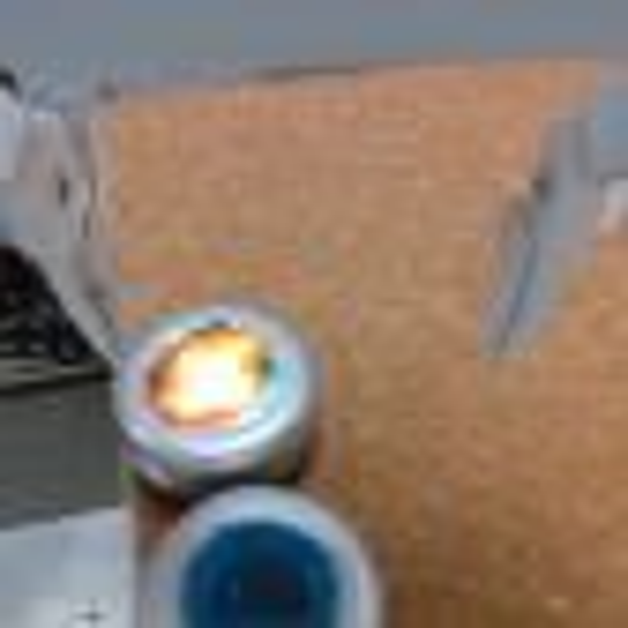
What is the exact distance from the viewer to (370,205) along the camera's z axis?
0.36 m

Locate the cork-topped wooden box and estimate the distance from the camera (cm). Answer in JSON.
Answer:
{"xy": [355, 205], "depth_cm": 35.7}

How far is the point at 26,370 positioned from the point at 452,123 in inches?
60.35

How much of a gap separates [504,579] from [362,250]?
0.486 ft

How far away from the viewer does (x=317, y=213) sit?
13.93 inches

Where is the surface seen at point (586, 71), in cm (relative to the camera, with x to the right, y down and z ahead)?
(13.9, -12.8, 41.6)

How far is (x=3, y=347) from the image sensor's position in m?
1.72

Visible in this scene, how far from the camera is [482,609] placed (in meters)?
0.25

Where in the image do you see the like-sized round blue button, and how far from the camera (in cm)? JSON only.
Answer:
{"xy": [265, 571], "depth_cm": 21.2}

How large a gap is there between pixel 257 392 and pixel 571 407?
0.398 ft

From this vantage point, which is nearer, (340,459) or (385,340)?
(340,459)

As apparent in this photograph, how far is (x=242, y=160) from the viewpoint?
375 mm

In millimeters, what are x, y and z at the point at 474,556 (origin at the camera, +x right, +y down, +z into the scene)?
(50, 79, 258)

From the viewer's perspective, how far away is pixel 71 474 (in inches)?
63.15

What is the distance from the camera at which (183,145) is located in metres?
0.38

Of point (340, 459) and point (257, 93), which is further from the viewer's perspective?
point (257, 93)

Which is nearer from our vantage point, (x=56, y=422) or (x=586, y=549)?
(x=586, y=549)

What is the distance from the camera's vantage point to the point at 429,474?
0.28m

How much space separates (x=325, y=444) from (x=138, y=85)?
84.5 centimetres
